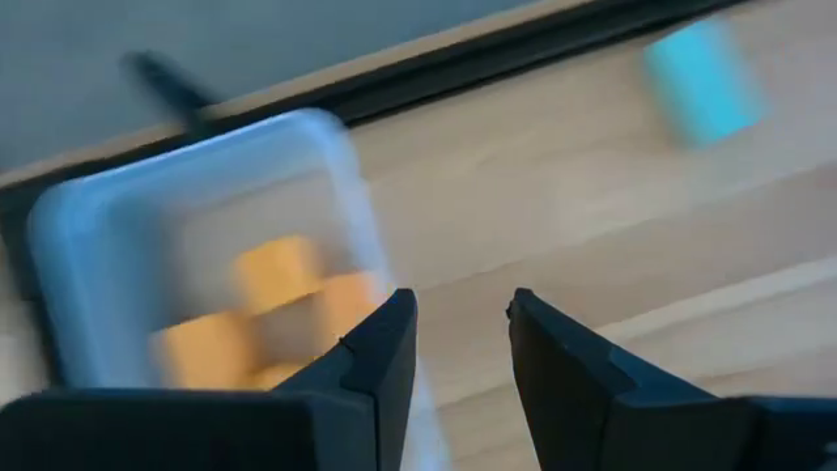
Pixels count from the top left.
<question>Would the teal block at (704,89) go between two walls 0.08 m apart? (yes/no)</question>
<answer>Yes.</answer>
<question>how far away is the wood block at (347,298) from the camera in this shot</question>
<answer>0.218 m.</answer>
